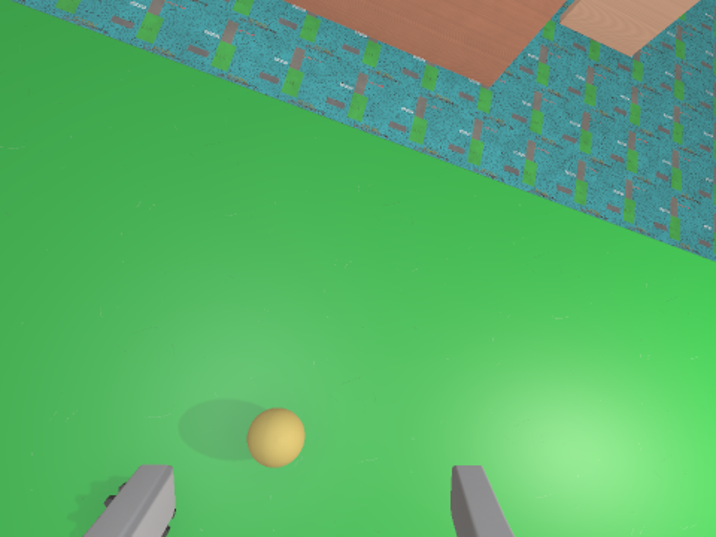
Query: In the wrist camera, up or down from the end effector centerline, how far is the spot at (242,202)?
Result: 3.9 centimetres up in the wrist view.
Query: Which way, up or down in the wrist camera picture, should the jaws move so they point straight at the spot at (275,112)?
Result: The gripper should go up.
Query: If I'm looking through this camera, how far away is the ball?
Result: About 37.7 centimetres from the camera.
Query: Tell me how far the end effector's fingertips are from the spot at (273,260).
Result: My estimate: 36.6 centimetres.
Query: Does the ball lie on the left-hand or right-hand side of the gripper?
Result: Should be left.
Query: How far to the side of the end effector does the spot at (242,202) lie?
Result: 10.5 centimetres to the left, approximately.
